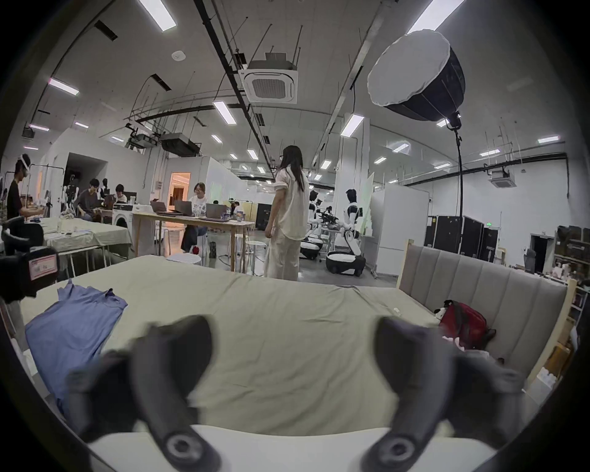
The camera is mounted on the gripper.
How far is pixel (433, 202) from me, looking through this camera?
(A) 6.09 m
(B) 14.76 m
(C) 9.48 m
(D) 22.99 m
(A)
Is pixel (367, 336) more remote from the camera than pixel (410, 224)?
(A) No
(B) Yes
(A)
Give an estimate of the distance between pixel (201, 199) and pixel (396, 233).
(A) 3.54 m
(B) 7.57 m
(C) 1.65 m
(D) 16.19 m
(A)
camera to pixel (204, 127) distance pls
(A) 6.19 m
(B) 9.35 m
(A)
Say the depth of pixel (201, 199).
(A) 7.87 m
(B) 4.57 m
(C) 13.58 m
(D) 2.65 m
(D)
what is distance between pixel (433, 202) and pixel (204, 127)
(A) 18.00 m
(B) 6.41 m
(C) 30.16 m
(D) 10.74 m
(D)
